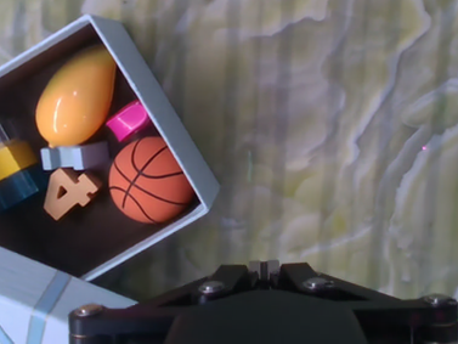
After applying np.flipud to the image, which would appear lower, the mango-like fruit at <74, 101> or the orange basketball at <151, 190>?
1) the orange basketball
2) the mango-like fruit
2
After a horizontal flip of the picture, which one should I tell a viewer is the rightmost, the mango-like fruit at <74, 101> or the orange basketball at <151, 190>?
1) the orange basketball
2) the mango-like fruit
2
Which way does the orange basketball at <151, 190> slide in the picture if it's pulled toward the mango-like fruit at <74, 101>, right or left?
1) right
2) left
2
